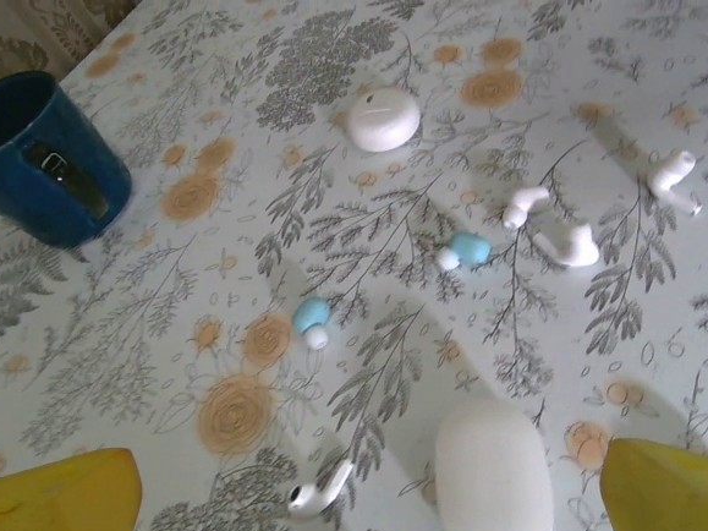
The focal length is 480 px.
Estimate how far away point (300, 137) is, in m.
0.34
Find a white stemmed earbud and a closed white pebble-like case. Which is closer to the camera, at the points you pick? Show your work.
White stemmed earbud: pixel (323, 494), depth ≈ 20.1 cm
Closed white pebble-like case: pixel (493, 483), depth ≈ 17.0 cm
Compare the depths: 17.0 < 20.1
Answer: closed white pebble-like case
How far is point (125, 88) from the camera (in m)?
0.45
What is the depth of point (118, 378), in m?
0.27
